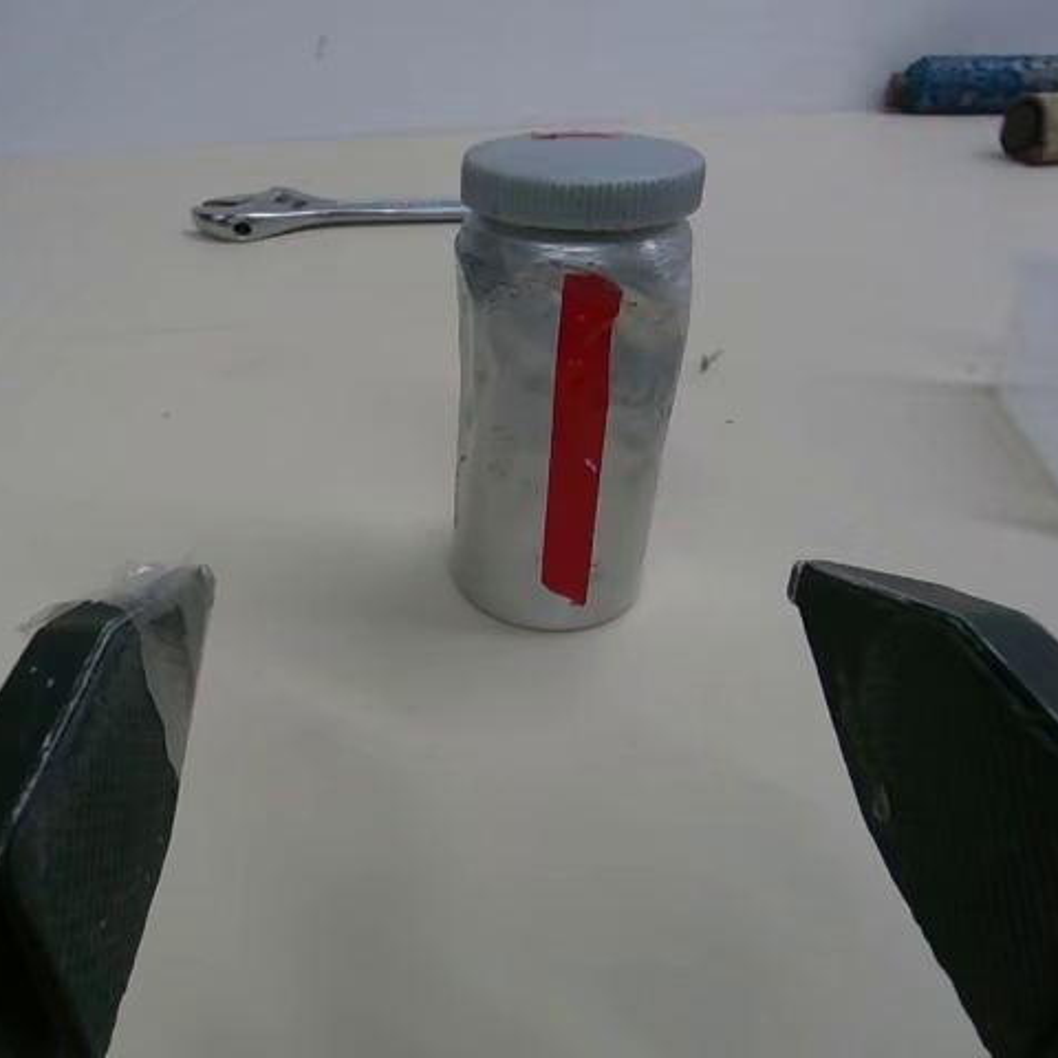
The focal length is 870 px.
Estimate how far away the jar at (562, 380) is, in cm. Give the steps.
Physical span ~ 4.6 cm
Endpoints: (462, 373), (675, 389)
Span in the image = sqrt((675 - 462)**2 + (389 - 373)**2) = 214 px
Depth = focal length * physical span / span in the image = 870 * 4.6 / 214 = 18.7 cm
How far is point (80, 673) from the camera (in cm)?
6.8
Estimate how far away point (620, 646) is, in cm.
20.1
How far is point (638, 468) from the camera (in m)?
0.194
